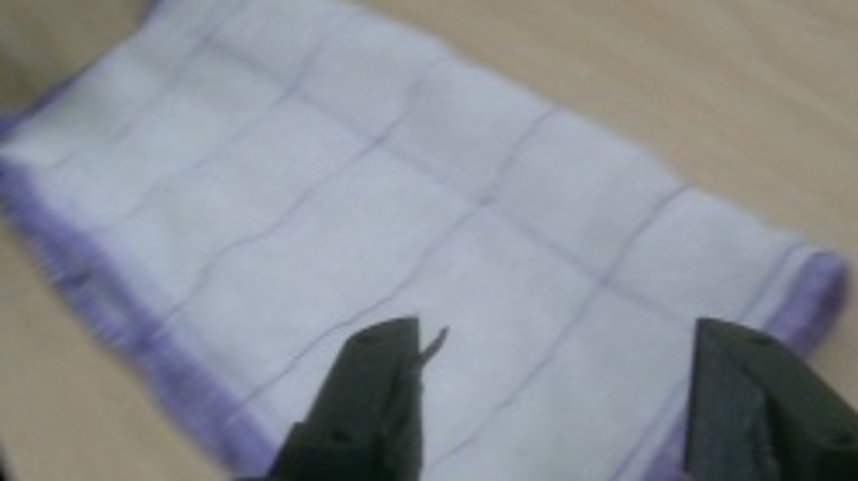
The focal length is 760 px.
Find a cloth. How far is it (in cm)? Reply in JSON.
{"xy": [285, 181], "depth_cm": 23.5}
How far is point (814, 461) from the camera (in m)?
0.069
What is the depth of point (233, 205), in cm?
23.3
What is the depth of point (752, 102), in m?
0.221
